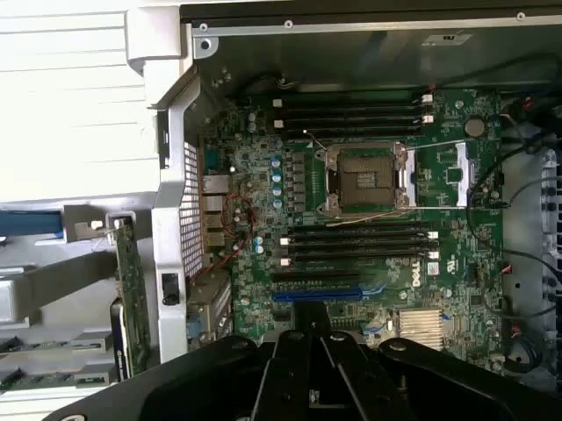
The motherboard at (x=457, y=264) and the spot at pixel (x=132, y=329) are 13.0 inches apart.
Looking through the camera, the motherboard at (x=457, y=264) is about 14.4 inches away.
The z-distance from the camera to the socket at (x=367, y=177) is 14.0 inches.
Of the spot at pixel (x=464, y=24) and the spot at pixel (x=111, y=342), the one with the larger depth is the spot at pixel (x=111, y=342).
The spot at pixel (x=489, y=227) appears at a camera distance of 14.3 inches.
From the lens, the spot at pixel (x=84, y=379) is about 13.9 inches away.
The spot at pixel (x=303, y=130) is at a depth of 14.0 inches.
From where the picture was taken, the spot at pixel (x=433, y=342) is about 14.2 inches away.
